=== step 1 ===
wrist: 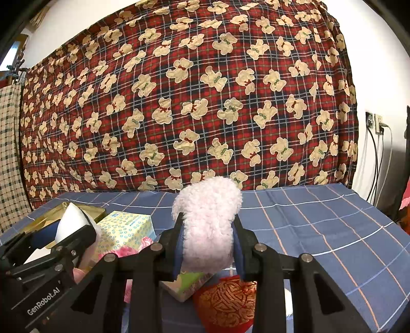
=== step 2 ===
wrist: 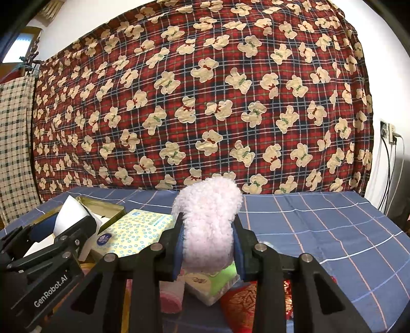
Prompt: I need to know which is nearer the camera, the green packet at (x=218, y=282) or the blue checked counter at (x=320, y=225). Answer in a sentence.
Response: Measured from the camera, the closer of the green packet at (x=218, y=282) and the blue checked counter at (x=320, y=225) is the green packet.

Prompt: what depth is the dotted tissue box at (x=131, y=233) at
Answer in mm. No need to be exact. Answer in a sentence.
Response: The distance between the lens and the dotted tissue box at (x=131, y=233) is 195 millimeters.

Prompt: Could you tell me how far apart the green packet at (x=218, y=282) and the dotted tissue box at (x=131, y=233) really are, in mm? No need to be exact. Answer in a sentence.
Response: distance from the green packet at (x=218, y=282) to the dotted tissue box at (x=131, y=233) is roughly 134 millimeters

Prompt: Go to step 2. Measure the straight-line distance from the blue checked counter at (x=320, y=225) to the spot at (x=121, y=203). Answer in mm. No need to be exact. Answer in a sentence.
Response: The blue checked counter at (x=320, y=225) and the spot at (x=121, y=203) are 513 millimeters apart.

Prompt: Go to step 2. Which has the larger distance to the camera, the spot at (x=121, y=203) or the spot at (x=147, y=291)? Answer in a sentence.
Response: Between the spot at (x=147, y=291) and the spot at (x=121, y=203), the one that lies farther from the camera is the spot at (x=121, y=203).

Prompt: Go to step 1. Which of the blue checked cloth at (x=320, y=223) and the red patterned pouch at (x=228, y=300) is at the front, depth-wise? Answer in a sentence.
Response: Between the blue checked cloth at (x=320, y=223) and the red patterned pouch at (x=228, y=300), the one closer to the camera is the red patterned pouch.

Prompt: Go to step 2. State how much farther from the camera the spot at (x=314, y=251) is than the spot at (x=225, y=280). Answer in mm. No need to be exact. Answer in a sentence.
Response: Along the optical axis, the spot at (x=314, y=251) is offset behind the spot at (x=225, y=280) by 50 millimeters.

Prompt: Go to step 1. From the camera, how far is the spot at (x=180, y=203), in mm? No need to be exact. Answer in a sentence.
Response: In camera coordinates, the spot at (x=180, y=203) has a depth of 120 millimeters.

